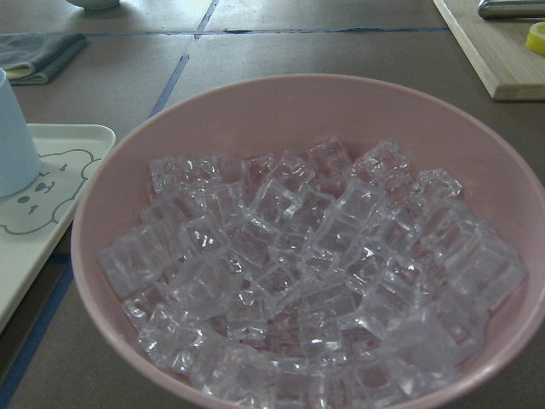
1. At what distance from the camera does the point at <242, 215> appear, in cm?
21.8
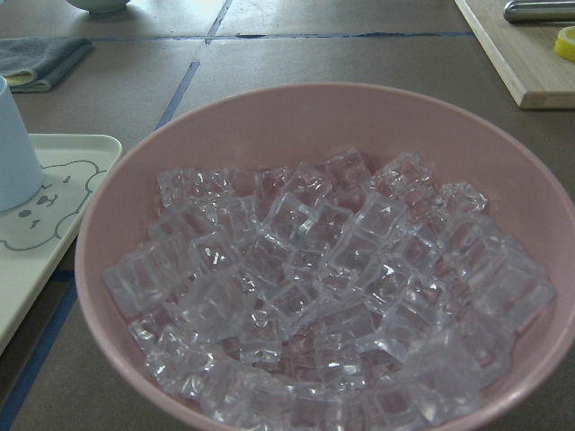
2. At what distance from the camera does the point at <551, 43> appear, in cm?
45.3
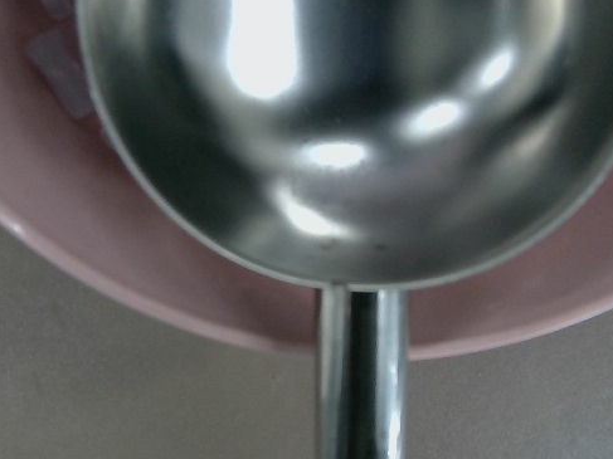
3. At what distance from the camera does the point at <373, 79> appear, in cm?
11.3
